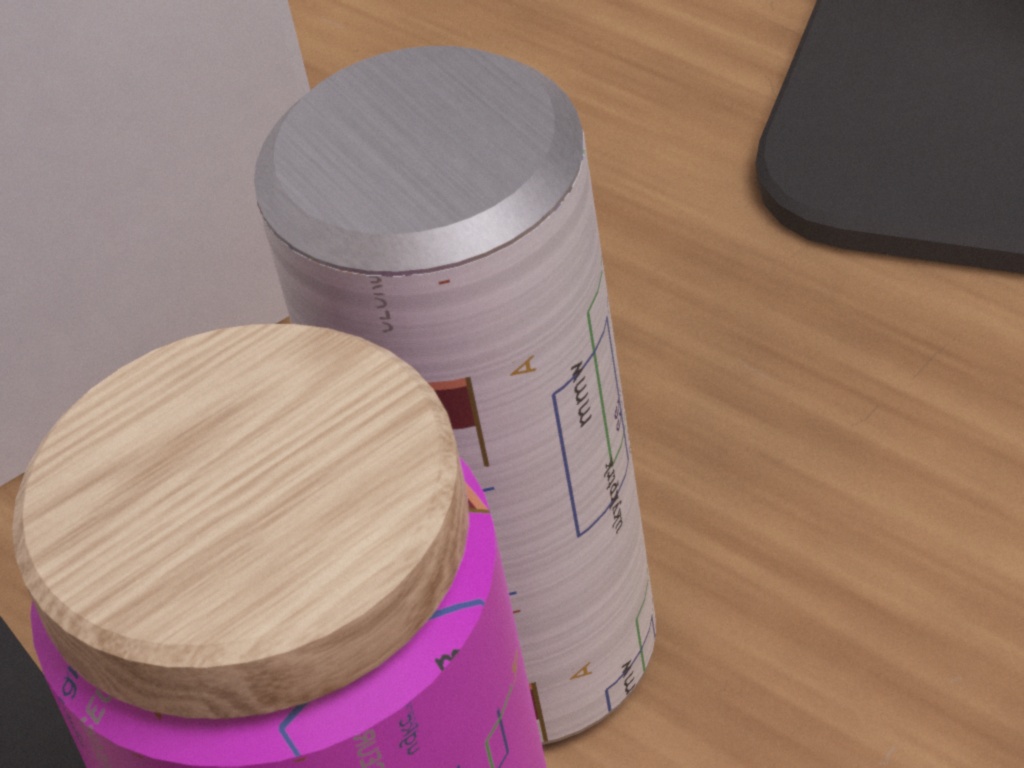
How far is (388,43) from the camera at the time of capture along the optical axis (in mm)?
613

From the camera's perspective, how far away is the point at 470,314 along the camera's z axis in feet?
1.21

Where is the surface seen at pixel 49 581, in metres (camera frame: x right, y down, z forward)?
(-0.060, 0.026, 0.310)

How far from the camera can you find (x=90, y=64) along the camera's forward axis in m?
0.47

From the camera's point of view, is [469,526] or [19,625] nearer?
[469,526]

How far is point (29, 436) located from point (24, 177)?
0.07m

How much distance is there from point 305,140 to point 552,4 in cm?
24.6

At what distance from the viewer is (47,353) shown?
0.51 meters

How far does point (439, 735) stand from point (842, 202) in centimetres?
24.4

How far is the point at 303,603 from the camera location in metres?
0.30

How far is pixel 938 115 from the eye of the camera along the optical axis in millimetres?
551

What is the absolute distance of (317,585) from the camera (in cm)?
30.4

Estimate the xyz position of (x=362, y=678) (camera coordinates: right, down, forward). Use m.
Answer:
(-0.020, 0.038, 0.312)

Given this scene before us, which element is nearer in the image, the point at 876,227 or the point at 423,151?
the point at 423,151

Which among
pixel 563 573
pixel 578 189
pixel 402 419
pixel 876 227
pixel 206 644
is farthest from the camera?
pixel 876 227

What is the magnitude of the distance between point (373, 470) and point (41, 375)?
213mm

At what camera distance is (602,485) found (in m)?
0.41
